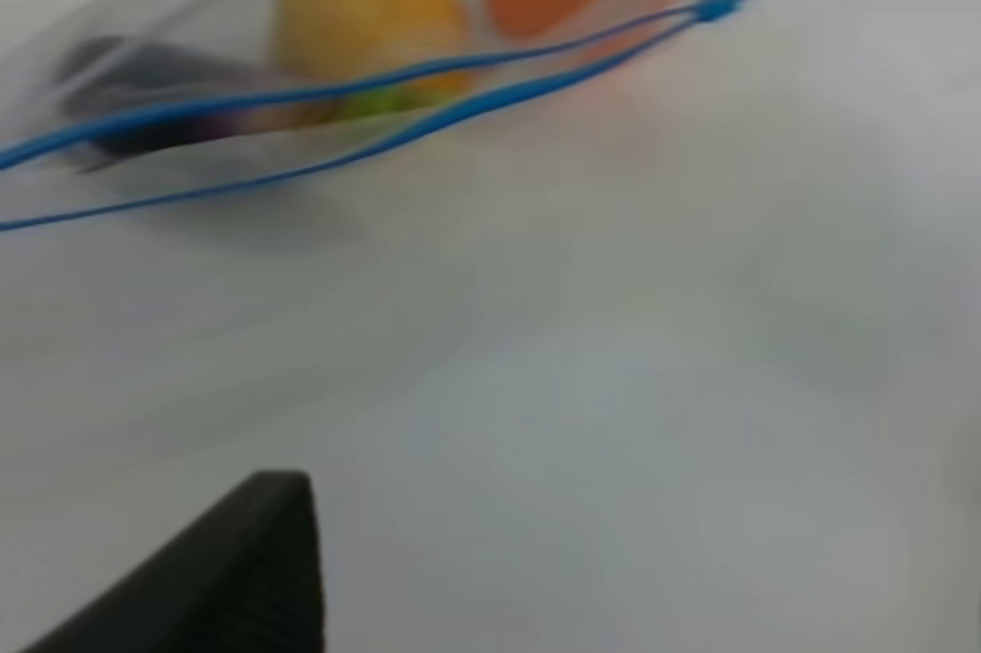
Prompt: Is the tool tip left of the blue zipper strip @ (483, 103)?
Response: no

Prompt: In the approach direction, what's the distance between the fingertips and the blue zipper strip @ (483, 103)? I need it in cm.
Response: 34.7

